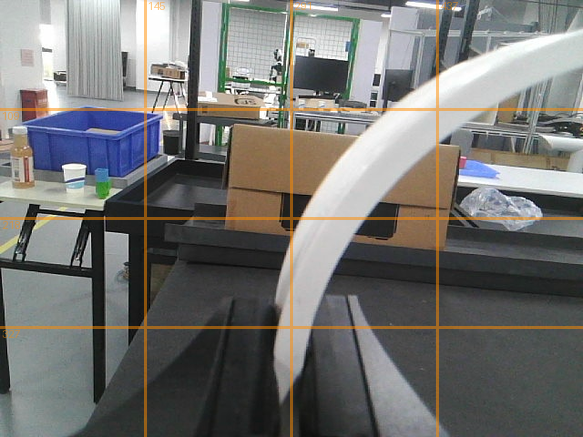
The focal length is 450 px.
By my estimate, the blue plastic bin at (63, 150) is 1.42m from the camera.
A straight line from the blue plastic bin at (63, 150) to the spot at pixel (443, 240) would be 1.15m long.
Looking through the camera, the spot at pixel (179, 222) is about 1.30m away.
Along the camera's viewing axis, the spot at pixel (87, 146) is 1.42m out.
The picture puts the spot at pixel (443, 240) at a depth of 0.95m.
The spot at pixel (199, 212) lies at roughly 1.14m from the camera.
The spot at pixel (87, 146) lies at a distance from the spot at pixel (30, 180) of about 0.19m.
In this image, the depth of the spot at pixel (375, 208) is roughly 0.92m.
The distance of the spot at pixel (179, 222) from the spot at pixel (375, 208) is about 0.61m.
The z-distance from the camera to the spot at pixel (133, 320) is 1.44m.
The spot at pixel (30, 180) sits 1.37m from the camera.
